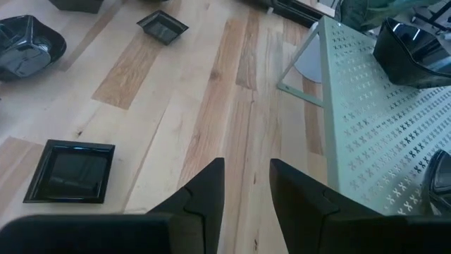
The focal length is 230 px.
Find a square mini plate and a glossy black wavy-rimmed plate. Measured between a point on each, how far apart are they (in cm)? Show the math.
Square mini plate: pixel (69, 180), depth ≈ 22.0 cm
Glossy black wavy-rimmed plate: pixel (412, 43), depth ≈ 29.3 cm
Offset across the image ≈ 42.4 cm
Depth offset = 29.3 − 22.0 = 7.3 cm
Distance = √(offset across the image² + depth offset²) = √(42.4² + 7.3²) = 43.0 cm
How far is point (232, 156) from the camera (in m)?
0.306
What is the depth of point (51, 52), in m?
0.277
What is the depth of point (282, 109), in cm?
38.7
